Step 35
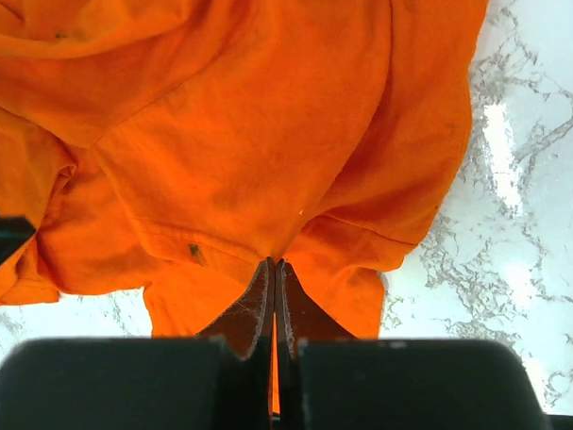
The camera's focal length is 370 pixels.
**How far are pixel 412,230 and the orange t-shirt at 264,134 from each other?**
roughly 90 mm

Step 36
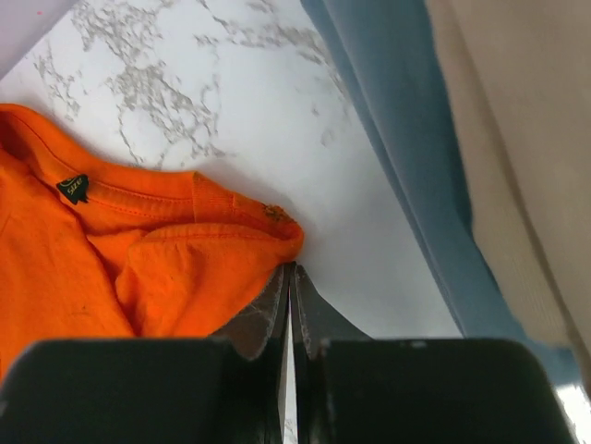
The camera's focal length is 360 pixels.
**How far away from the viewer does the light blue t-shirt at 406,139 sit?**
roughly 105 mm

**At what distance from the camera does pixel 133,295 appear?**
roughly 173 mm

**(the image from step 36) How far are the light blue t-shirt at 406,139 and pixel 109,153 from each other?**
roughly 152 mm

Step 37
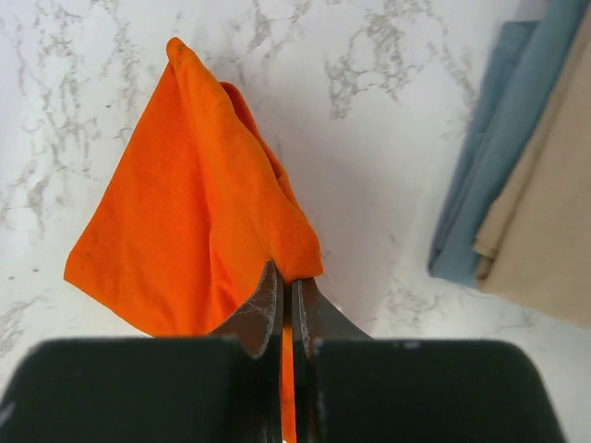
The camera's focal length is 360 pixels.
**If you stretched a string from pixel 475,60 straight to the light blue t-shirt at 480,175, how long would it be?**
roughly 103 mm

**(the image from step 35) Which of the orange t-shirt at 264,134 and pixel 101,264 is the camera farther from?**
pixel 101,264

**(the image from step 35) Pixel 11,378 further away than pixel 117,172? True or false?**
false

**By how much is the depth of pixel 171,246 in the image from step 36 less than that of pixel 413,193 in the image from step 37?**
129 mm

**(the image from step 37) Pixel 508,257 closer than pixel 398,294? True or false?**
true

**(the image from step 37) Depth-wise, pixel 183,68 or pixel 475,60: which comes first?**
pixel 183,68

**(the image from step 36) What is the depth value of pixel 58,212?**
roughly 185 mm

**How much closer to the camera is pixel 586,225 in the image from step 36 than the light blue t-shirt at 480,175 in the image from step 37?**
180 mm

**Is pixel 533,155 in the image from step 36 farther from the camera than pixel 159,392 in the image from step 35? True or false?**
true

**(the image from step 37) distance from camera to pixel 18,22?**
roughly 307 mm

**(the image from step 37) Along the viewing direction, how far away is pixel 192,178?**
roughly 263 mm

